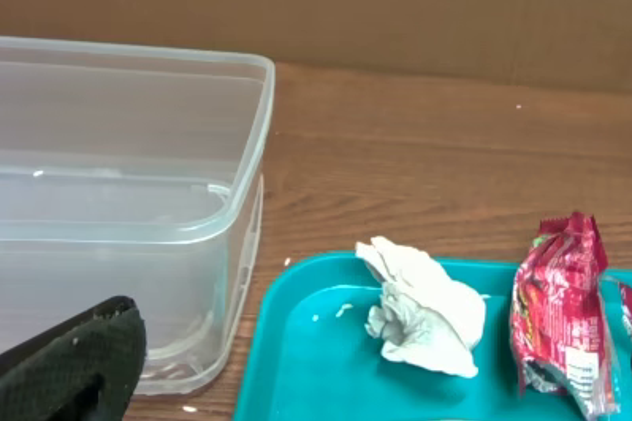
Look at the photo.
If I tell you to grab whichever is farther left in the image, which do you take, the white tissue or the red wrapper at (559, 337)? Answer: The white tissue.
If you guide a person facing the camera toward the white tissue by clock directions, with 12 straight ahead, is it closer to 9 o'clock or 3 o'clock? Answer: 9 o'clock.
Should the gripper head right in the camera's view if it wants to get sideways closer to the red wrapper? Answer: Yes.
